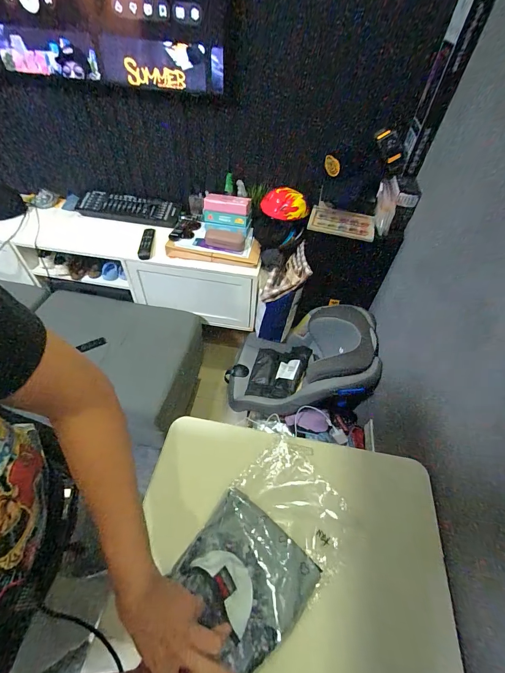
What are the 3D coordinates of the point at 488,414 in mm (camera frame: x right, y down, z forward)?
(798, 265, 1032)

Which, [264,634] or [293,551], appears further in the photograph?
[293,551]

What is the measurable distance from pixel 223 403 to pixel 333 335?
0.677 meters

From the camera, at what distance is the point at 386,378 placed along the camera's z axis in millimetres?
1239

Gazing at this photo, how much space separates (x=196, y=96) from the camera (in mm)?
1093

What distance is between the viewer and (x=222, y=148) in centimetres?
123.0

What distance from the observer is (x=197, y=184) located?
1391mm

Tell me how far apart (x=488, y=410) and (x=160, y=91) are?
5.295 feet

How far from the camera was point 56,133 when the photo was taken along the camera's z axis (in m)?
1.316

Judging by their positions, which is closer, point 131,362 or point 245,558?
point 245,558

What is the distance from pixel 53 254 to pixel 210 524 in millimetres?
1336

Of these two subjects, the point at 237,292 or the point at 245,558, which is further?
the point at 237,292

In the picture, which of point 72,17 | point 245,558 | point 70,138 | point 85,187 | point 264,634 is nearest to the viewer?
point 264,634

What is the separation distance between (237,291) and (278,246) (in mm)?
252

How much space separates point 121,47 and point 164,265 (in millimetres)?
703

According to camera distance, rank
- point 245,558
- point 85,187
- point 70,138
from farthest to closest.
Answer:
1. point 85,187
2. point 70,138
3. point 245,558

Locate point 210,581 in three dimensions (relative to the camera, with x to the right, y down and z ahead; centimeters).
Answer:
(-6.7, 39.5, 49.2)

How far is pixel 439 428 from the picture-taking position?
1091 mm

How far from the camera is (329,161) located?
102.7 cm

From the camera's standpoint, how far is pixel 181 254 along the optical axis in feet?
4.124

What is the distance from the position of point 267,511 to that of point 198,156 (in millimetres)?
1337

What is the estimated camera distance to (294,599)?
1.690 feet

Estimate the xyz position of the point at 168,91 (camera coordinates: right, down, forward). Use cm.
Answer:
(-30.7, -89.3, 111.4)
